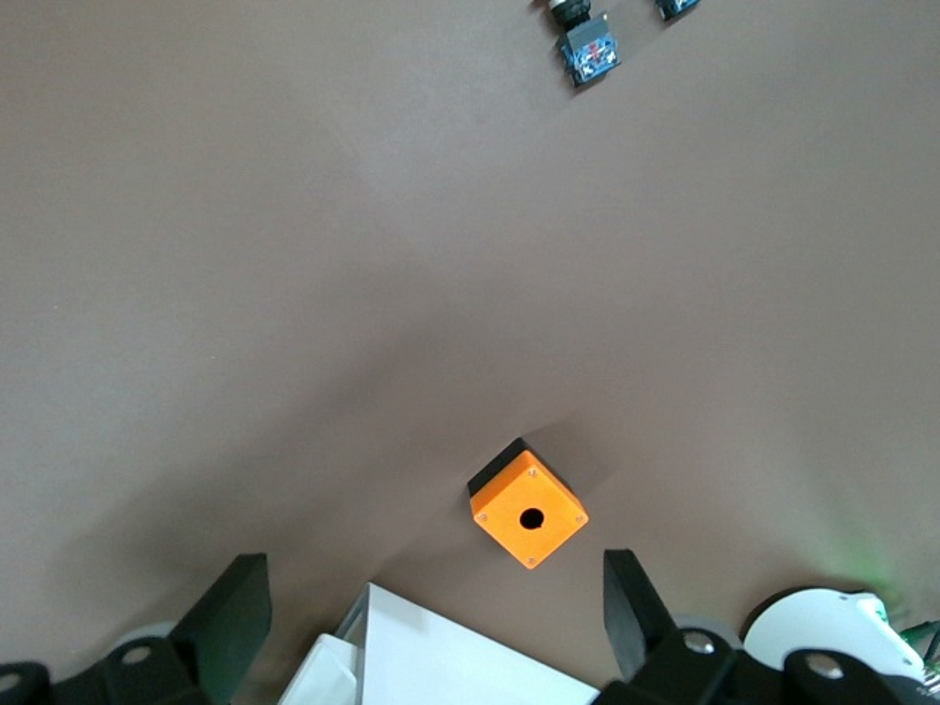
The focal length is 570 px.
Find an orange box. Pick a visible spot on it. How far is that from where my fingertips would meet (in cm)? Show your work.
Where the fingertips would meet: pixel (435, 561), depth ≈ 16.4 cm
Orange box: pixel (523, 505), depth ≈ 49.3 cm
Forward = object depth − fingertip depth = 49.3 − 16.4 = 32.9 cm
Right of the fingertips ≈ 5.4 cm
Down from the fingertips ≈ 7.1 cm
Straight-line distance = √(forward² + right² + down²) = √(32.9² + 5.4² + 7.1²) = 34.1 cm
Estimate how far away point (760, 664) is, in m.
0.11
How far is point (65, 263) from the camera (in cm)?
46.2
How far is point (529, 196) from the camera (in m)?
0.48
